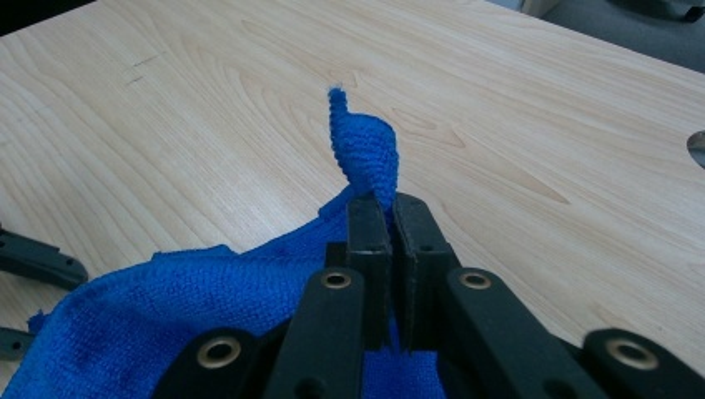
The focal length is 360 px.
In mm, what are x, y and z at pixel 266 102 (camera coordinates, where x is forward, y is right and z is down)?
(280, -66, -75)

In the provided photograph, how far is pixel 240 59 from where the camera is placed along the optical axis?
0.316m

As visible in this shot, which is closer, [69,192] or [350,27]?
[69,192]

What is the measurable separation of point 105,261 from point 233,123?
0.403 feet

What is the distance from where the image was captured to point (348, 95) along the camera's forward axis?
0.280 m

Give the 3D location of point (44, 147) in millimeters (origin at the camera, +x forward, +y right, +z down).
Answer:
(259, -223, -38)

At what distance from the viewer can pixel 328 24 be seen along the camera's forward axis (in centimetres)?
34.4

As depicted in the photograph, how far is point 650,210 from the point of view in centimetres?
21.1

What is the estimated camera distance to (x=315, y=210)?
8.61 inches

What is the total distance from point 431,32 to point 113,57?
29.0 cm

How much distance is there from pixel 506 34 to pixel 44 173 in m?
0.382

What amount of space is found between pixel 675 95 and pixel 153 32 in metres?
0.449

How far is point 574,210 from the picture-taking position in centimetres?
21.2

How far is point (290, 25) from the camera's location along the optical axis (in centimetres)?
34.5

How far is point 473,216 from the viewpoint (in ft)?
0.695

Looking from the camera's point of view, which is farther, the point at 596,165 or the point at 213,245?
the point at 596,165

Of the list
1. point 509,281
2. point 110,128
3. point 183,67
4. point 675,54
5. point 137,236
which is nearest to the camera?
point 509,281

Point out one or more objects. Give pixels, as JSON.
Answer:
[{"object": "blue cloth", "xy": [366, 148]}]
